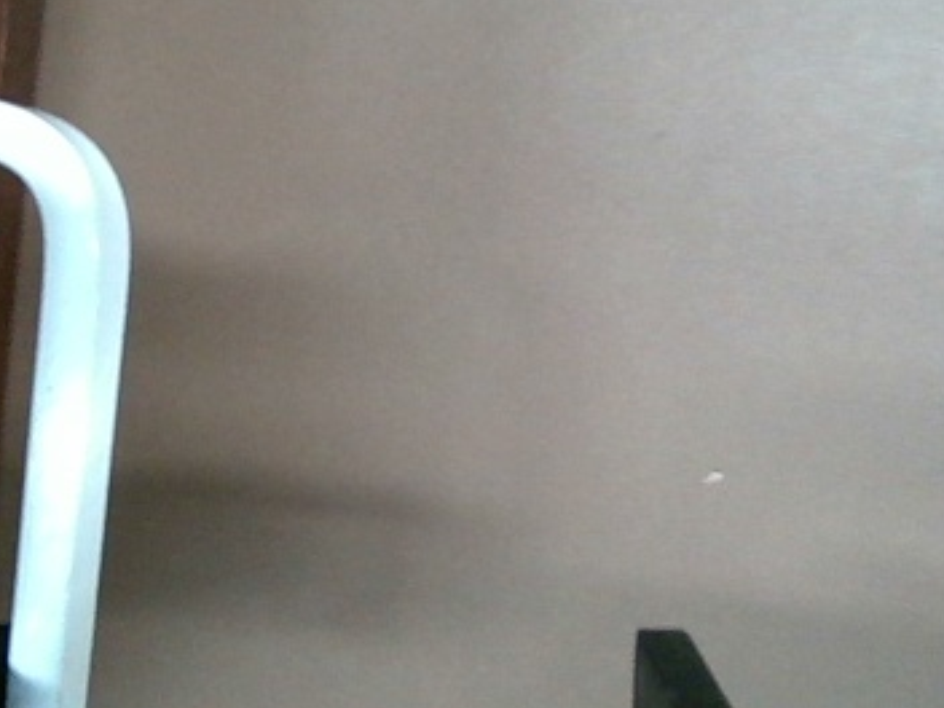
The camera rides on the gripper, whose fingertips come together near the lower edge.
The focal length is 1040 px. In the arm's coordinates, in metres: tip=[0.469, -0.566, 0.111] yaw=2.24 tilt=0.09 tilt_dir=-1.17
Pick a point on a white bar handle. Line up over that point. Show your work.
White bar handle: pixel (68, 172)
Going straight down, the gripper lands at: (398, 490)
Offset right in the picture ≈ -0.027 m
Offset up in the picture ≈ 0.080 m
Picture right, in the arm's axes = (cos(yaw), sin(yaw)) = (cos(2.24), sin(2.24)) = (-0.620, 0.784)
Picture up, in the arm's axes = (-sin(yaw), cos(yaw)) = (-0.784, -0.620)
Move = offset right * picture right + offset up * picture up = -0.027 * (-0.620, 0.784) + 0.080 * (-0.784, -0.620) = (-0.046, -0.071) m
Goal = tip + move = (0.469, -0.566) + (-0.046, -0.071) = (0.423, -0.637) m
Length of the move = sqrt((-0.046)^2 + (-0.071)^2) = 0.085 m
Lined up before the move (within 0.02 m)? 0.085 >= 0.02, so no
